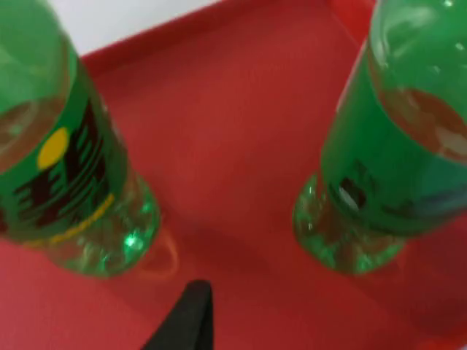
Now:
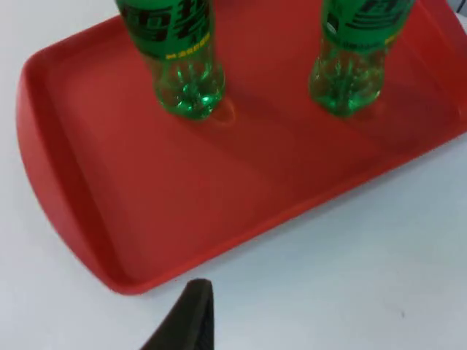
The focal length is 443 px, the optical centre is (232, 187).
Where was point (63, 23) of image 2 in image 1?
out of view
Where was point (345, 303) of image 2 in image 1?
out of view
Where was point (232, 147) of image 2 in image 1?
hidden
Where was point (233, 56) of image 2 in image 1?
[176, 160]
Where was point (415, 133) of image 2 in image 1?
[458, 306]
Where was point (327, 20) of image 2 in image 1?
[340, 184]
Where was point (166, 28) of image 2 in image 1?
out of view
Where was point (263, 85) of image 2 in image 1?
[222, 211]
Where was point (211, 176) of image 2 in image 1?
out of view
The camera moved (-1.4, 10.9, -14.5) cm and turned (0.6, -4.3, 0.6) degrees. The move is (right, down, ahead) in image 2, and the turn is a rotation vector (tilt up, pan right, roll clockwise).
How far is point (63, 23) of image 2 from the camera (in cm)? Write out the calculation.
Same point in image 1: out of view, so can't triangulate
Estimated depth ≈ 44.8 cm
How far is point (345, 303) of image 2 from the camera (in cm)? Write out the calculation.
Same point in image 1: out of view, so can't triangulate
Estimated depth ≈ 33.6 cm
